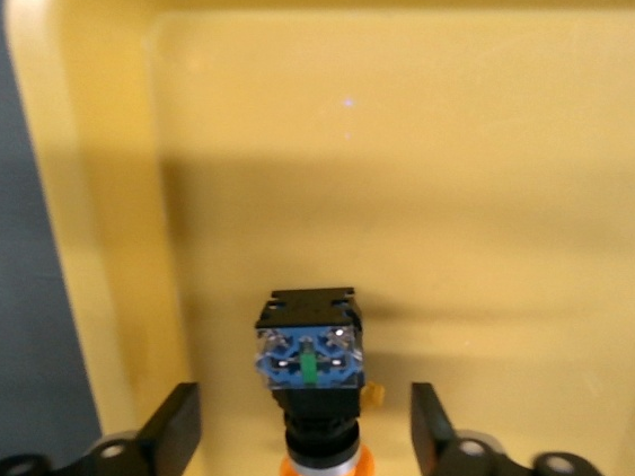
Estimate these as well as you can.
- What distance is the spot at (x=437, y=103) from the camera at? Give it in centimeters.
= 14.3
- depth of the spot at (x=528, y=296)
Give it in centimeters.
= 16.3
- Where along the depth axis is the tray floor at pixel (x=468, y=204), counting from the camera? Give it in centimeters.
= 15.3
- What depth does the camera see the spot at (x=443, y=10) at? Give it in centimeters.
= 13.4
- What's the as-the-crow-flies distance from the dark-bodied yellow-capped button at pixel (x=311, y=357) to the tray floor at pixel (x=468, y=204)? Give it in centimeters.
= 7.6
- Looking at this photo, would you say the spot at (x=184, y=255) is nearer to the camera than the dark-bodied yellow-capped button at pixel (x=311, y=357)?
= no
